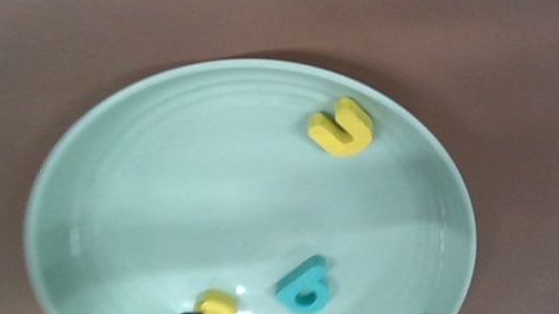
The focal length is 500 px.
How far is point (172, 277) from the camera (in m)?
0.250
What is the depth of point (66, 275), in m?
0.227
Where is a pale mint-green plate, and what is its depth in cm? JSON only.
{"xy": [190, 185], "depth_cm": 22.8}
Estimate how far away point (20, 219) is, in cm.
23.2
